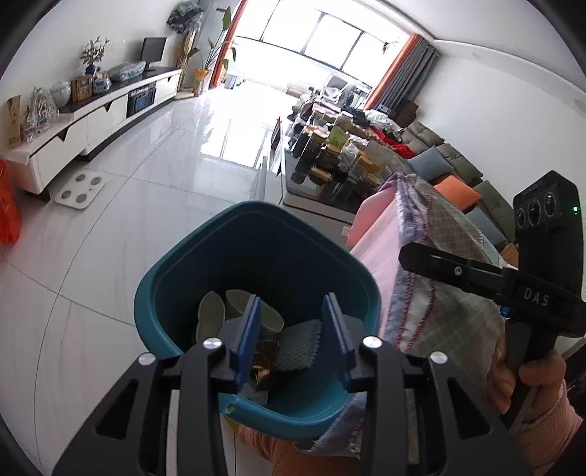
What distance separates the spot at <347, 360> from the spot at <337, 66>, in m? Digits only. 4.805
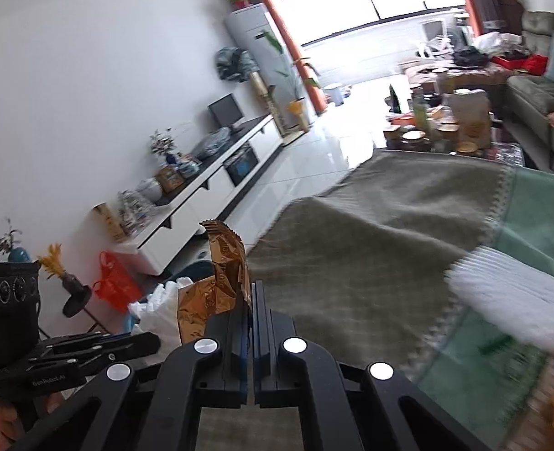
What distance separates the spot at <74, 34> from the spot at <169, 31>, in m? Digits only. 0.972
